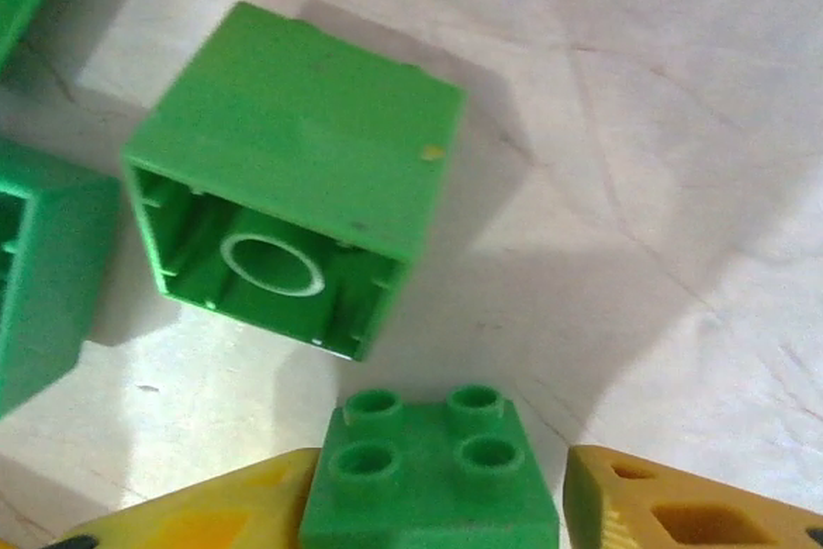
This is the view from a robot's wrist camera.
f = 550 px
Which side of the green lego at pixel (428, 499), left or right from the camera's view, can a gripper come in from sideways with no risk of bumping the green brick at pixel (56, 207)? Answer: Right.
A vertical line sweeps across the photo from right to left. Which does it reach last, the green brick at pixel (56, 207) or the green lego at pixel (428, 499)? Answer: The green brick.
Scanning the photo bottom row first and moving up, which gets encountered later, the green lego at pixel (428, 499) or the green brick at pixel (56, 207)? Answer: The green brick.
